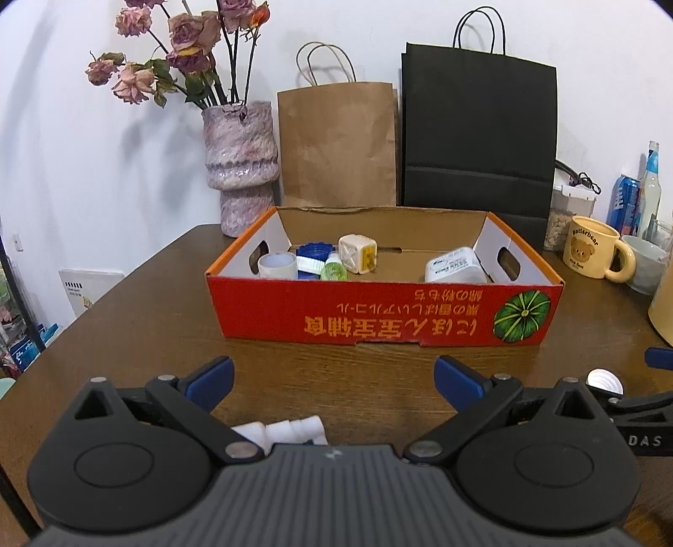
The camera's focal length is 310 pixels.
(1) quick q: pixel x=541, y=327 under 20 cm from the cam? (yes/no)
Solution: No
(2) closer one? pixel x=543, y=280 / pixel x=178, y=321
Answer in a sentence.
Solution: That would be pixel x=543, y=280.
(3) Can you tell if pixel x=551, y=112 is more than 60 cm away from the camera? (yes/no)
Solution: No
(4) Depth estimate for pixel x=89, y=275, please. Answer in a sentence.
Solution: The depth is 82.4 cm.
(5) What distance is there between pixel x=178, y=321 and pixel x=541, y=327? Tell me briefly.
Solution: Somewhere around 38.7 cm.
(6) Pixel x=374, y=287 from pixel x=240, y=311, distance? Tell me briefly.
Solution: 12.4 cm or so.
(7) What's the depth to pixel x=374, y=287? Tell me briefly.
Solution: Looks like 25.0 cm.
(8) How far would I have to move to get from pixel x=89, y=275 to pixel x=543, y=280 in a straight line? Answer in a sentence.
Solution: It comes to 117.9 cm.
